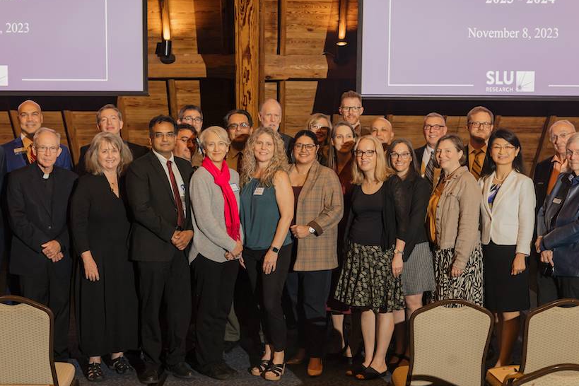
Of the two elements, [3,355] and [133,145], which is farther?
[133,145]

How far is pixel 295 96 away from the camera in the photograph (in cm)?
701

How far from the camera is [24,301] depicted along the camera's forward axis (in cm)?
266

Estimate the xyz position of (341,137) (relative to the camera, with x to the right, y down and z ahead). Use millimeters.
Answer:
(348, -370, 4230)

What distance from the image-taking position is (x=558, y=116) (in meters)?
7.20

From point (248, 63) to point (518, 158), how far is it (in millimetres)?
3049

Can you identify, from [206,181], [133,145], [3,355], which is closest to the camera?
[3,355]

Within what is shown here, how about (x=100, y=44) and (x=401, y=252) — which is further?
(x=100, y=44)

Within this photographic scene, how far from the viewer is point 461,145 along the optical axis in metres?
3.82

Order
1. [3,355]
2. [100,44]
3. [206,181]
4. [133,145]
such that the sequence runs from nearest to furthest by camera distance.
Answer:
1. [3,355]
2. [206,181]
3. [133,145]
4. [100,44]

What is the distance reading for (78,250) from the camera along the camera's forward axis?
3.71 metres

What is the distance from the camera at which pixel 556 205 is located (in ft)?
13.0

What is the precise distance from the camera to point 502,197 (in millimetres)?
3819

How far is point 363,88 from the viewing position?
20.6ft

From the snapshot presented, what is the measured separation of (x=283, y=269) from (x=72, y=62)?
3741 mm

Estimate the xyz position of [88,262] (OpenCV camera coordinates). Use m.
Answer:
(-1.18, 0.41, 3.70)

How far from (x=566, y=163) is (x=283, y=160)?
1869 mm

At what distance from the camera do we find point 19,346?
270cm

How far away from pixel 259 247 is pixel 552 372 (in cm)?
204

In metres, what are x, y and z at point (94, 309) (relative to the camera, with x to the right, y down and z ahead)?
(-1.18, 0.70, 3.81)

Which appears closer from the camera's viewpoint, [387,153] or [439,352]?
[439,352]

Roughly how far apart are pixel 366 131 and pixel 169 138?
6.47 feet

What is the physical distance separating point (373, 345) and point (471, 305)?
1.34m
